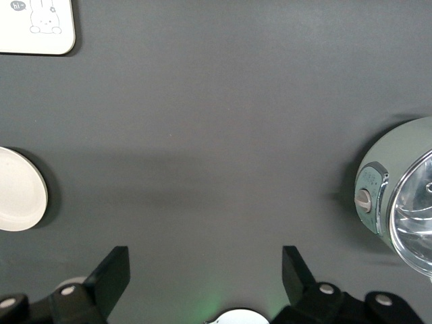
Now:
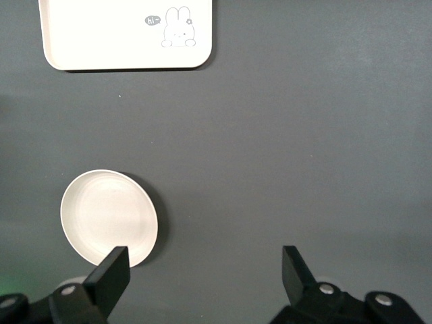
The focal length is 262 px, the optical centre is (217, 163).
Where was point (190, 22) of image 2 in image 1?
[53, 10]
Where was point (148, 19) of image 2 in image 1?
[14, 4]
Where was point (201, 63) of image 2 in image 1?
[68, 51]
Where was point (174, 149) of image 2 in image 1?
[55, 127]
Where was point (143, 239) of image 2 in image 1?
[38, 205]
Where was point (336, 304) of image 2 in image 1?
on the gripper
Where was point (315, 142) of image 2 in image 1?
[172, 123]
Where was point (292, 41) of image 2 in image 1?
[145, 33]
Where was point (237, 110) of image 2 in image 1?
[105, 94]
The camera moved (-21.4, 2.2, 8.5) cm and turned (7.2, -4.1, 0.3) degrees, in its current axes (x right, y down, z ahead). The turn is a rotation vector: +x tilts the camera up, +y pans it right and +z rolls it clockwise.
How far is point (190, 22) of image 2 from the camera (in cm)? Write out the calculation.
Same point in image 1: (53, 10)
Lens distortion: small
Corrected for the turn = (53, 10) rotated by (-7.2, 4.1, -0.3) degrees = (86, 57)
Disparity in x = 86 - 190 = -104 px
Pixels from centre = 86 - 217 = -131 px
Depth = (focal length * move right - pixels from centre * move ahead) / disparity = (262 * (-21.4) - (-131) * 8.5) / (-104) = (-5606.8 - (-1113.5)) / (-104) = -4493.3 / (-104) = 43.2 cm
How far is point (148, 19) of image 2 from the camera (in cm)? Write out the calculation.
Same point in image 1: (14, 4)
Lens distortion: small
Corrected for the turn = (14, 4) rotated by (-7.2, 4.1, -0.3) degrees = (53, 53)
Disparity in x = 53 - 148 = -95 px
Pixels from centre = 53 - 217 = -164 px
Depth = (focal length * move right - pixels from centre * move ahead) / disparity = (262 * (-21.4) - (-164) * 8.5) / (-95) = (-5606.8 - (-1394)) / (-95) = -4212.8 / (-95) = 44.3 cm
